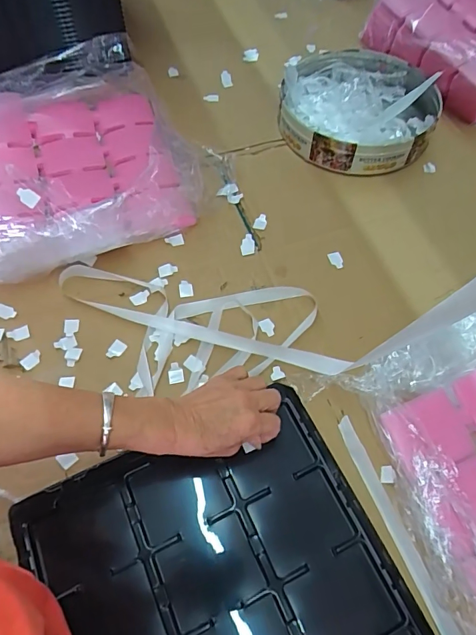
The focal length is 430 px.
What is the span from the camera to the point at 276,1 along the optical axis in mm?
1036

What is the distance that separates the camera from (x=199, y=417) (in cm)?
42.3

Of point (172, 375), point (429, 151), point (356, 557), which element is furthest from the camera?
point (429, 151)

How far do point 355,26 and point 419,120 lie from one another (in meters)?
0.411

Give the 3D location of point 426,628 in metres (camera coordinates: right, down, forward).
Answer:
(0.179, 0.295, 0.412)

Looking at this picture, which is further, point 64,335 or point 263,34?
point 263,34

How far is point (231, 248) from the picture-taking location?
64.4 cm

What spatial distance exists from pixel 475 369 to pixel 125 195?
1.617 ft

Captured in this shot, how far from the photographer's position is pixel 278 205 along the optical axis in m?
0.687

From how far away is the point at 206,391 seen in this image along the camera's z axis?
452 millimetres

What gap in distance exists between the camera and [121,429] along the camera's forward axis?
0.383 m

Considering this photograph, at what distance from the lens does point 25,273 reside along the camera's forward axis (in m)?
0.571

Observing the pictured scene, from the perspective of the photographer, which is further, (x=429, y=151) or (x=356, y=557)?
(x=429, y=151)

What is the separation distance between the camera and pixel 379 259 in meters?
0.651

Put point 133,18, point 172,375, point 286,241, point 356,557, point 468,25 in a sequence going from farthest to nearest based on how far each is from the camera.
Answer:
point 133,18, point 468,25, point 286,241, point 172,375, point 356,557

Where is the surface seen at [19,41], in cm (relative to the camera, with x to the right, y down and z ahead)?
(-42.3, -53.4, 83.9)

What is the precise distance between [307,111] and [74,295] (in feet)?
1.729

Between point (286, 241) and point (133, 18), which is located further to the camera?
point (133, 18)

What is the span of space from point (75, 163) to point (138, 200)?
0.207m

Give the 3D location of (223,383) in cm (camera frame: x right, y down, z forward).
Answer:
(-1.5, 7.0, 45.9)

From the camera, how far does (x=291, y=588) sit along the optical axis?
43.3 centimetres

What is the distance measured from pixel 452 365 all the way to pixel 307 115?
50.9cm

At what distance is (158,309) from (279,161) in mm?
347
